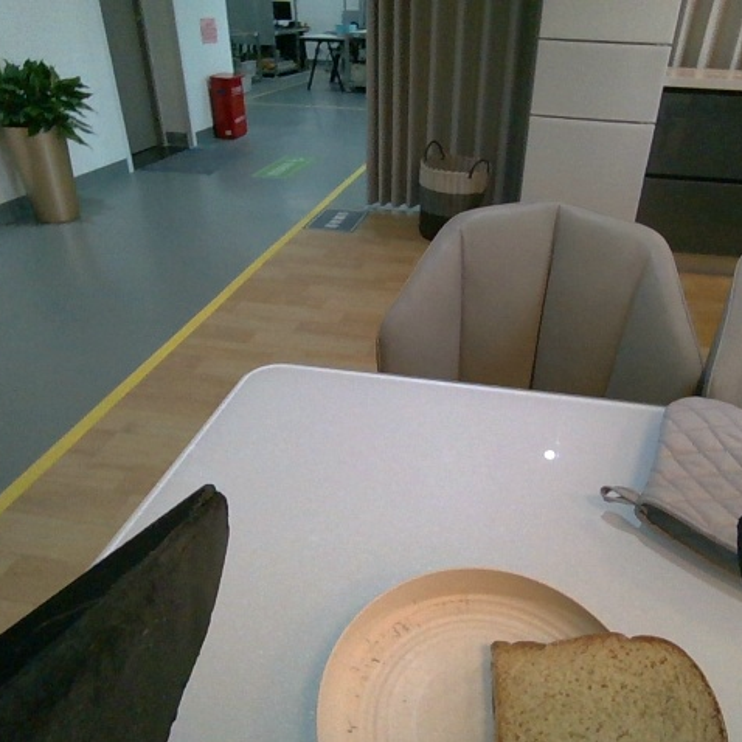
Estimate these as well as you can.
[INFO] claw alignment to the bread at pixel (609,689): 0.11 m right, 0.30 m down
[INFO] the plate at pixel (395,654) left or right of hand: left
[INFO] forward fingertip travel left to the bread at pixel (609,689): 0.17 m
[INFO] in-hand camera vertical offset from the gripper's centerline to the plate at pixel (395,654): 0.33 m down
